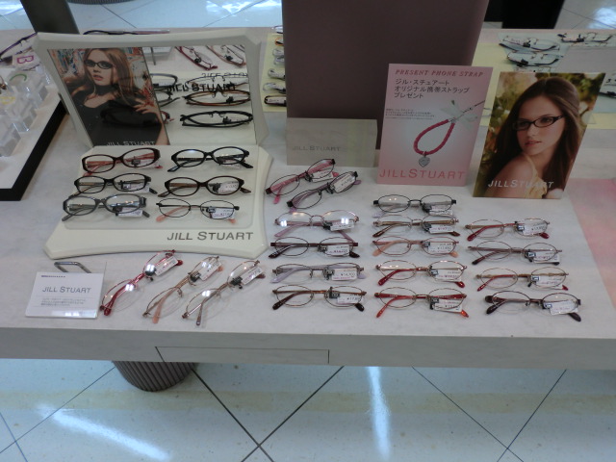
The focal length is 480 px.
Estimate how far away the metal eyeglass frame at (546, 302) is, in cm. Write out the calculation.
Endpoints: (484, 299), (579, 307)
Real size ≈ 13.2 cm
Apparent size = √((579 − 484)² + (307 − 299)²) = 95 px
Depth = focal length × real size ÷ apparent size = 480 × 13.2 ÷ 95 = 66.7 cm
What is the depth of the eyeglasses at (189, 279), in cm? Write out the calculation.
Endpoints: (145, 317), (219, 256)
Real size ≈ 13.1 cm
Apparent size = √((219 − 145)² + (317 − 256)²) = 96 px
Depth = focal length × real size ÷ apparent size = 480 × 13.1 ÷ 96 = 65.5 cm
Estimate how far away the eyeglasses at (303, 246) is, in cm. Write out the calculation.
Endpoints: (270, 246), (358, 246)
Real size ≈ 13.4 cm
Apparent size = 358 − 270 = 88 px
Depth = focal length × real size ÷ apparent size = 480 × 13.4 ÷ 88 = 73.1 cm
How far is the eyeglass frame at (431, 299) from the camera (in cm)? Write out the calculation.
Endpoints: (374, 297), (466, 296)
Real size ≈ 13.1 cm
Apparent size = √((466 − 374)² + (297 − 296)²) = 92 px
Depth = focal length × real size ÷ apparent size = 480 × 13.1 ÷ 92 = 68.3 cm
